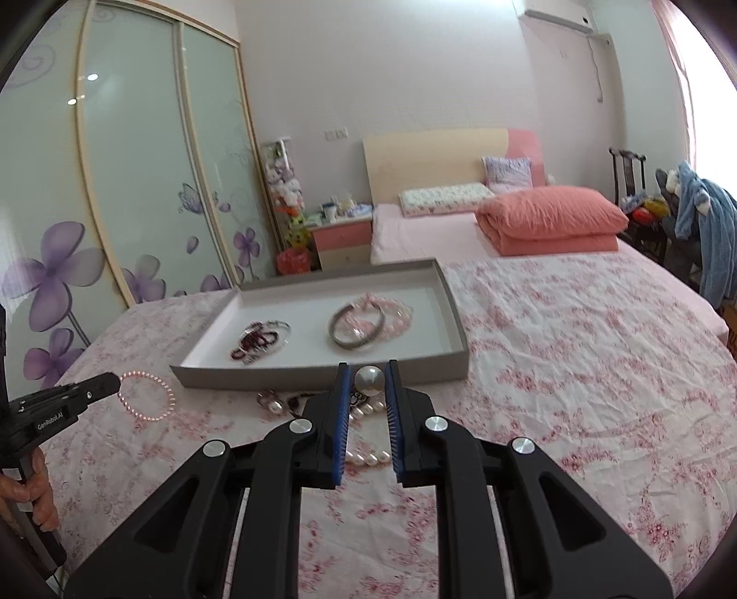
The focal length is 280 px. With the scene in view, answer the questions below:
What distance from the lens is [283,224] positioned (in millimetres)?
2199

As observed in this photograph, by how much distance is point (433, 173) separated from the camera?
2.04 m

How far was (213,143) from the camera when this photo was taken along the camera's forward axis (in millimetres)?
1468

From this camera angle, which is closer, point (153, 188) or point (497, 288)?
point (497, 288)

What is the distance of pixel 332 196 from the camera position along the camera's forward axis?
2.25 metres

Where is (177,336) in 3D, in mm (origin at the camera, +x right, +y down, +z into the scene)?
(-319, 63, 395)

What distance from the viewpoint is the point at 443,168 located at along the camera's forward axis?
2.01 metres

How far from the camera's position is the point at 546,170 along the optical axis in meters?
1.97

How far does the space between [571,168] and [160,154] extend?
311.3 cm

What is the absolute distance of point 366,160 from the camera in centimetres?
203.0

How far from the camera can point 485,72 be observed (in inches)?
63.81

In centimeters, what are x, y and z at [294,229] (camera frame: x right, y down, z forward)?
(-58.4, -55.0, 215.8)

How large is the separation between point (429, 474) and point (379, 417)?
0.560 ft

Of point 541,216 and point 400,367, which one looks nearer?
point 400,367

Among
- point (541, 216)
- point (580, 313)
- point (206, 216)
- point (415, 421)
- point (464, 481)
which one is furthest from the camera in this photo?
point (206, 216)

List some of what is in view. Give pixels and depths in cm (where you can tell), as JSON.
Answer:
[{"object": "sliding wardrobe", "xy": [115, 184]}, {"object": "tray", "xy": [322, 376], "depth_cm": 24.4}, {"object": "silver bangle", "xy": [260, 338]}, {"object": "white pearl bracelet", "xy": [367, 459]}, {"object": "nightstand", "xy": [343, 240], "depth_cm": 205.6}, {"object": "large silver-white pearl", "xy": [368, 379], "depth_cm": 12.3}]

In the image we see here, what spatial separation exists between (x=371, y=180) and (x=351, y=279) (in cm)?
189.9

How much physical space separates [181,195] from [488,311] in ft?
5.19
